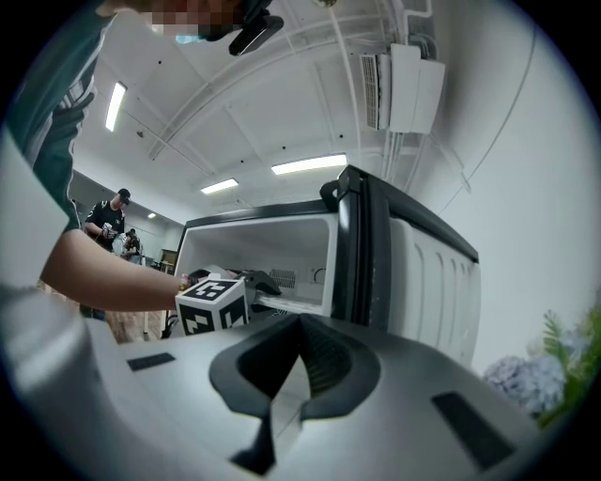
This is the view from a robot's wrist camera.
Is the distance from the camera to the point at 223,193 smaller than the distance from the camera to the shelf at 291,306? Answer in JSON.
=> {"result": false}
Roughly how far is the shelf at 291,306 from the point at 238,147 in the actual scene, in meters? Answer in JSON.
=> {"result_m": 3.31}
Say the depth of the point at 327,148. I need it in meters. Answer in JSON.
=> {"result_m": 2.35}
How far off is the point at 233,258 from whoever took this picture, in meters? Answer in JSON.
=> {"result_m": 0.42}
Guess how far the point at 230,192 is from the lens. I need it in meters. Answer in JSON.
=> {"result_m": 3.71}
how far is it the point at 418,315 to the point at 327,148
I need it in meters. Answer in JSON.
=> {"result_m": 2.89}
